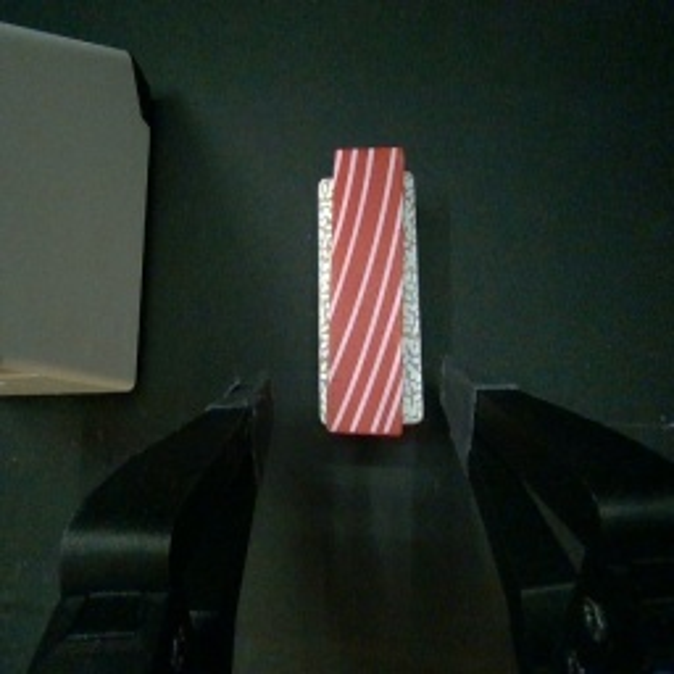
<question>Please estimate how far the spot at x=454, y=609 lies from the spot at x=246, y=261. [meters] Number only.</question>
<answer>0.125</answer>
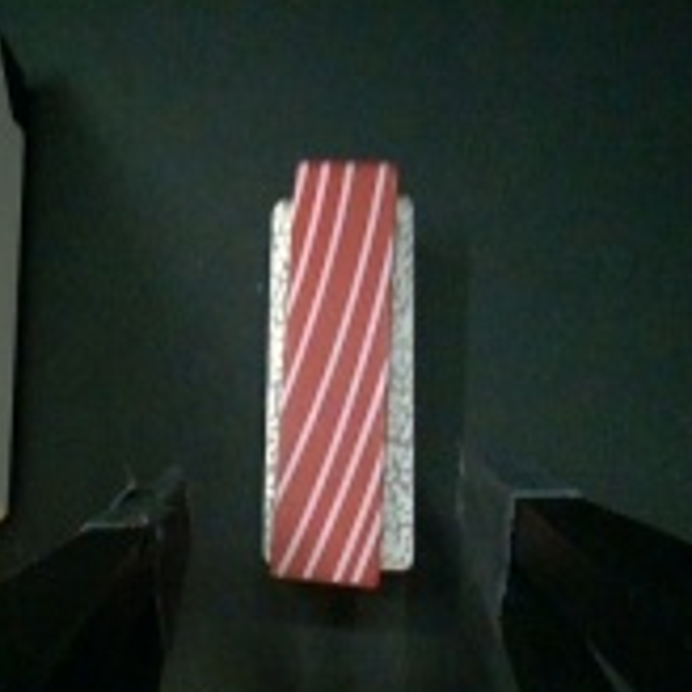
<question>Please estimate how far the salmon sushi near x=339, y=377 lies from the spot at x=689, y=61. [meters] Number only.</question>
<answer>0.115</answer>
